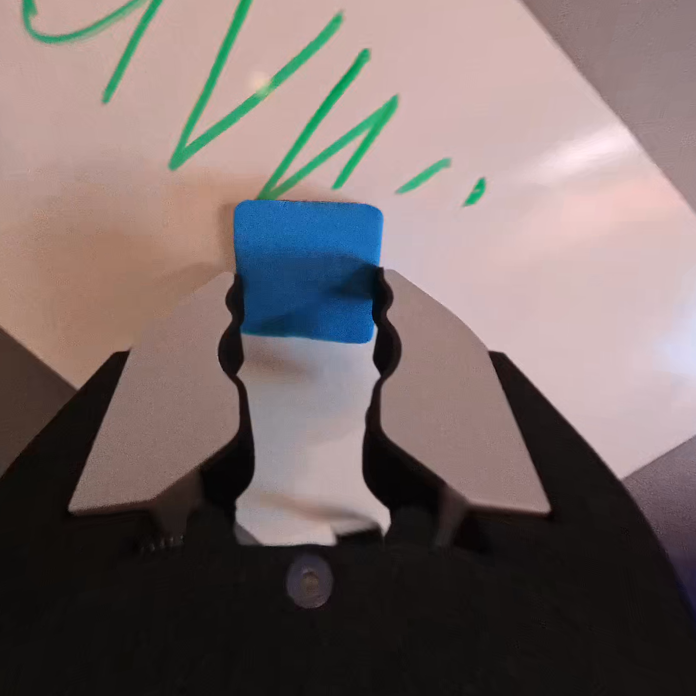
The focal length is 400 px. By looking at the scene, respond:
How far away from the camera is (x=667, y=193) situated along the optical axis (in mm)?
144

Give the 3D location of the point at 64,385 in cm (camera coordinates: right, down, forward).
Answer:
(-13.1, 1.6, 17.2)

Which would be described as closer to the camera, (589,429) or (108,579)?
(108,579)

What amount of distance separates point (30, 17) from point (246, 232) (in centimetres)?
11.0

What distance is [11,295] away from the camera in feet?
0.51

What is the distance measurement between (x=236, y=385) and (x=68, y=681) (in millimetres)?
48

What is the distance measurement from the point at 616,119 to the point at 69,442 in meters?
0.18

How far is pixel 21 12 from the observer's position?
11.5 cm

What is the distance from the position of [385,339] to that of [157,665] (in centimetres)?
7.4

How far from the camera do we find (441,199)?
0.469ft

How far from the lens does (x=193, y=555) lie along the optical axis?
5.4cm

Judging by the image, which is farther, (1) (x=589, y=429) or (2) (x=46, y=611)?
(1) (x=589, y=429)

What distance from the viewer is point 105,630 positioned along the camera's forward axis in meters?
0.05

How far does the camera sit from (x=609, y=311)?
0.526 feet

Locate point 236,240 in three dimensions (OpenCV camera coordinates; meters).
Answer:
(-0.039, -0.038, 0.128)

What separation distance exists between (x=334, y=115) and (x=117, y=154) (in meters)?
0.08

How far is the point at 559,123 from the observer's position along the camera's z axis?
0.440ft

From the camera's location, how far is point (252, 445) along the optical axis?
0.08m

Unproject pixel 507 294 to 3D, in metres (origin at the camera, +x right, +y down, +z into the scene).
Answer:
(0.060, -0.022, 0.157)

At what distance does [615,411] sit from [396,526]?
15.1 cm
